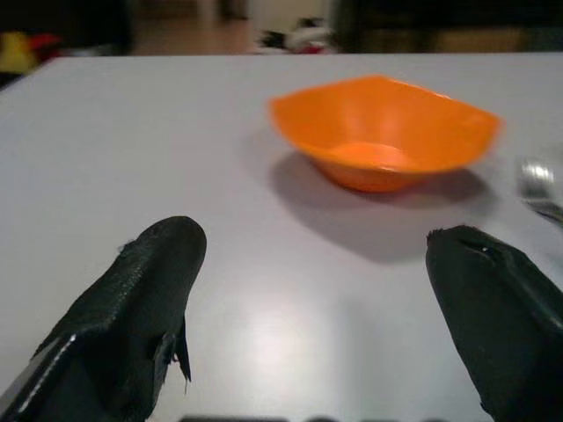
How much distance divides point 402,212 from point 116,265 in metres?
0.234

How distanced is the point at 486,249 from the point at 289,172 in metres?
0.244

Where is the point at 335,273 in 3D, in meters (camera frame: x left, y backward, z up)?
(-0.033, -0.225, -0.038)

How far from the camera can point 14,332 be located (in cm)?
19.5

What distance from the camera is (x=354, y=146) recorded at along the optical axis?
357mm

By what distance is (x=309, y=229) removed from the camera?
257 mm

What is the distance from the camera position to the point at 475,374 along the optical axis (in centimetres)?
7.9

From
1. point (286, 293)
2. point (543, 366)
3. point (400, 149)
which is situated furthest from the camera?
point (400, 149)

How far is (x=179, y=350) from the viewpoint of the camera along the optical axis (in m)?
0.087

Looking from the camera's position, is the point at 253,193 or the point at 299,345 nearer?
the point at 299,345

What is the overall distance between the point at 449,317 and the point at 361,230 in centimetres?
16.9

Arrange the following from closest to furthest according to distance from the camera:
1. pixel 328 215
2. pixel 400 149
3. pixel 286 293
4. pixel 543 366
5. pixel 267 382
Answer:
pixel 543 366, pixel 267 382, pixel 286 293, pixel 328 215, pixel 400 149

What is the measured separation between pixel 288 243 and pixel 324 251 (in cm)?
2.5

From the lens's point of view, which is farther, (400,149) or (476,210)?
(400,149)

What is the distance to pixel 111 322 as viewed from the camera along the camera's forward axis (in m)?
0.059

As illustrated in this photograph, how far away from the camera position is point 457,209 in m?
0.275

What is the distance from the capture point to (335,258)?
23.5cm

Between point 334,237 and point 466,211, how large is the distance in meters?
0.110

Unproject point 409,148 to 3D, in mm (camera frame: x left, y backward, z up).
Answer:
(-124, -346, 64)

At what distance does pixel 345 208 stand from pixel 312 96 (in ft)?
0.435

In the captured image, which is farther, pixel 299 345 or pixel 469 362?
pixel 299 345

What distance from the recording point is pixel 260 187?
298mm

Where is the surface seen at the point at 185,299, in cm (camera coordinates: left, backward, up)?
(2.4, -8.9, -2.1)
